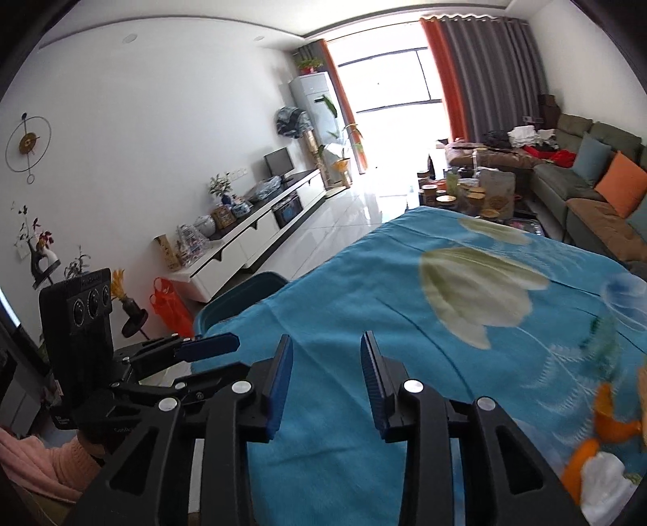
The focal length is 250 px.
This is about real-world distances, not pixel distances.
Q: What's the spatial distance between the spot at (229, 136) and the spot at (230, 253)? No need to be exact.
A: 4 feet
Q: What's the depth of the spot at (229, 136) in this frame? No need to be exact.
A: 7 feet
Q: The spot at (486, 293) or the spot at (230, 253), which one's closer?
A: the spot at (486, 293)
Q: how far away is the spot at (267, 130) from the camera in this shot
No need to be exact.
A: 8 feet
Q: Please report the distance between the lens and the spot at (484, 122). No need to be exact.
A: 8 feet
Q: Would you say the spot at (418, 236) is behind the spot at (398, 357), depth-wise, from the camera's view? Yes or no?
A: yes
Q: distance between the spot at (418, 236) and the spot at (484, 122)? No need to be exact.
A: 11 feet
